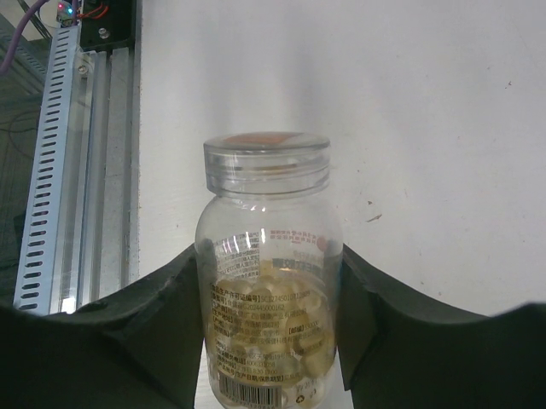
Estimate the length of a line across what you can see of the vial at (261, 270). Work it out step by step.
Actual size ≈ 4.7 cm
Edge pixels: (198, 270), (339, 270)
Size in the image = 339 - 198 = 141 px
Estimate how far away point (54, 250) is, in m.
0.338
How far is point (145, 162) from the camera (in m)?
0.361
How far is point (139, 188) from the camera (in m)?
0.351
